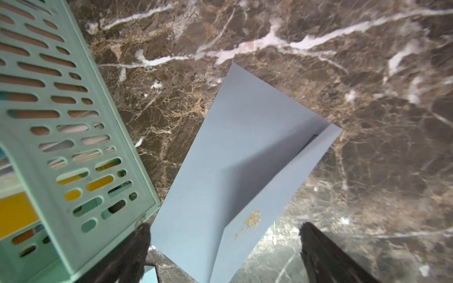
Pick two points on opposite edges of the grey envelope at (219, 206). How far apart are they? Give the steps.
Real span: about 22.0 cm
Edges: (181, 268), (287, 96)
Span in the image = sqrt((287 - 181)^2 + (268 - 96)^2) = 202 px
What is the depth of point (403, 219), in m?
0.139
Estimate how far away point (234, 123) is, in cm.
15.3
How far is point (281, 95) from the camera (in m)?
0.141
